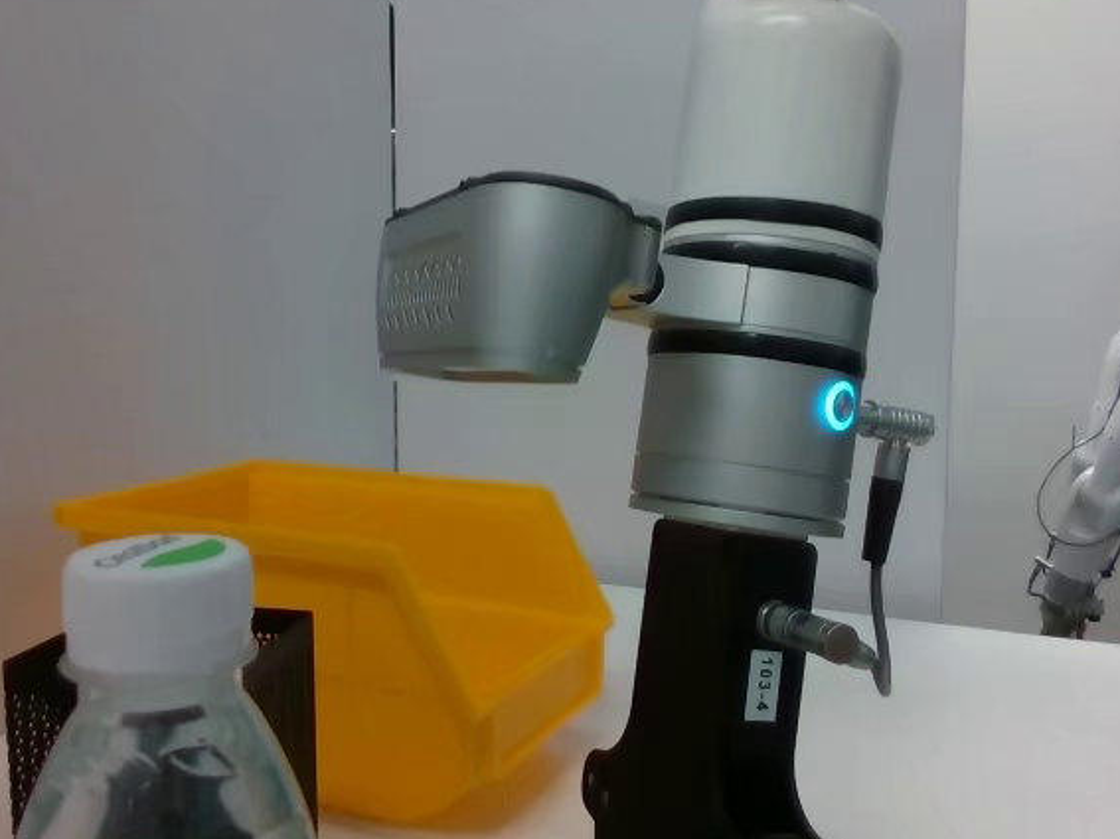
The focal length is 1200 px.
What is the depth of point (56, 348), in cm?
61.4
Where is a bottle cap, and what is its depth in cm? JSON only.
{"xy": [153, 603], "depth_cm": 20.6}
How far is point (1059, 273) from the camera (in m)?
2.330
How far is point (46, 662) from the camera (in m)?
0.373
